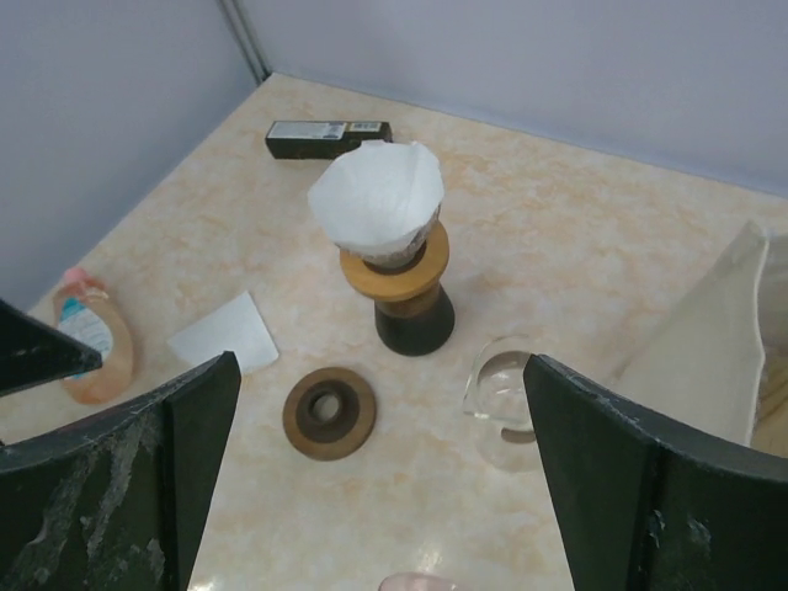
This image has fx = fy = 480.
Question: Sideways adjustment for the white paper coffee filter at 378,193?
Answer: That's 7 mm left.

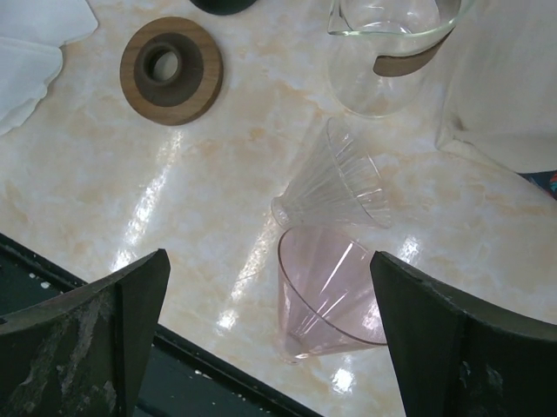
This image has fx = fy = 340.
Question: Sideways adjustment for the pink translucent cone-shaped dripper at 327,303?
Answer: That's 49 mm right.

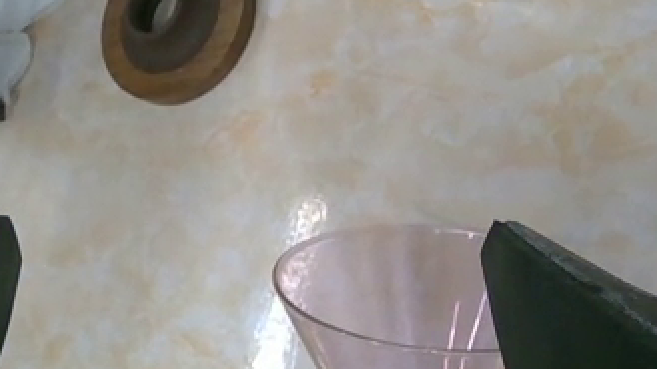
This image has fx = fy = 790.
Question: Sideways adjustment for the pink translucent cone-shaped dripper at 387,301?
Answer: That's 56 mm right.

